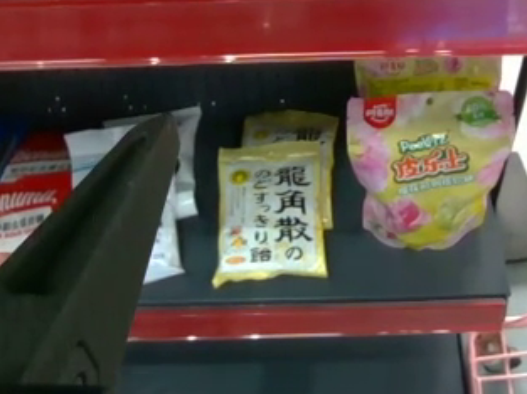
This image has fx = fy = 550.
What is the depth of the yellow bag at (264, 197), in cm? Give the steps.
Real span ~ 17.3 cm
Endpoints: (261, 145), (270, 276)
Span in pixels = sqrt((270 - 261)**2 + (276 - 145)**2) = 131 px
Depth = focal length * real span / span in pixels = 550 * 17.3 / 131 = 72.6 cm
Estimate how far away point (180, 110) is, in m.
0.80
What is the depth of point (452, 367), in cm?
98.0
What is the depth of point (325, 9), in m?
0.30
